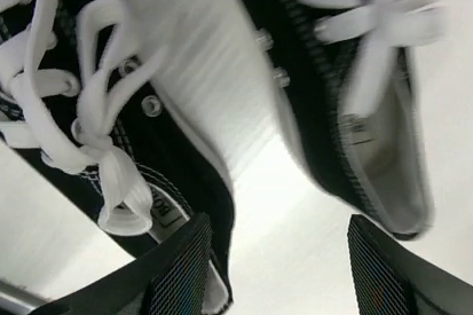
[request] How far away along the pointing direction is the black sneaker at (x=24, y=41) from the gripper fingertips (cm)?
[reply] 3.6
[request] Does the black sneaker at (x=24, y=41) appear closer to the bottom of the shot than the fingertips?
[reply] no
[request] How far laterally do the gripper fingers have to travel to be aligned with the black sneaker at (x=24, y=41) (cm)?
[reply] left 7.6
